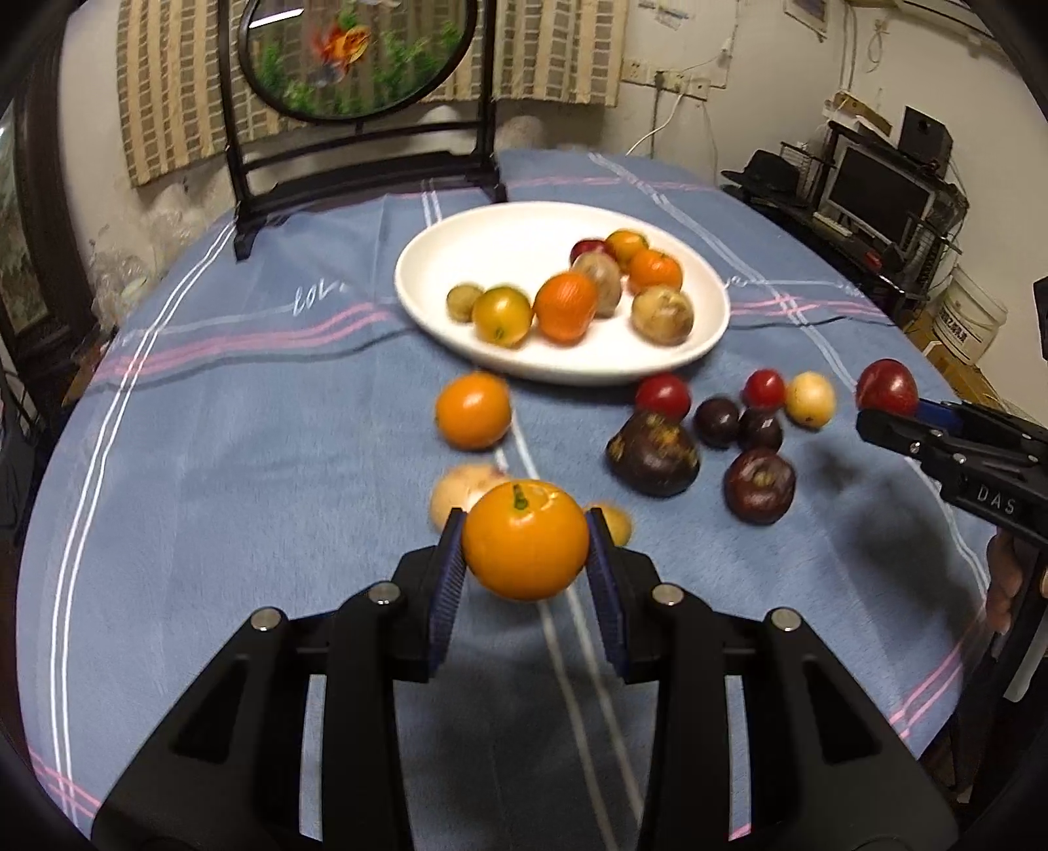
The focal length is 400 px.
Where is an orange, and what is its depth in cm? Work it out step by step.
Pixel: (525, 533)
Opposite edges: (462, 540), (589, 540)
Span in the image = 589 - 462 = 127 px
True span ~ 3.3 cm
Depth = focal length * true span / span in the image = 400 * 3.3 / 127 = 10.4 cm
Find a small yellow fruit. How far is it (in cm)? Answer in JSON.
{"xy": [809, 394], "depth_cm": 21.7}
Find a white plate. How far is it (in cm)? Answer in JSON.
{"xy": [518, 243], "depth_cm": 35.3}
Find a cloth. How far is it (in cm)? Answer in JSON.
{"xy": [249, 453], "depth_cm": 19.5}
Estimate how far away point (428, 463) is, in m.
0.202
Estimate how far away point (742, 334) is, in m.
0.294
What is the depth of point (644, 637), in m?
0.069
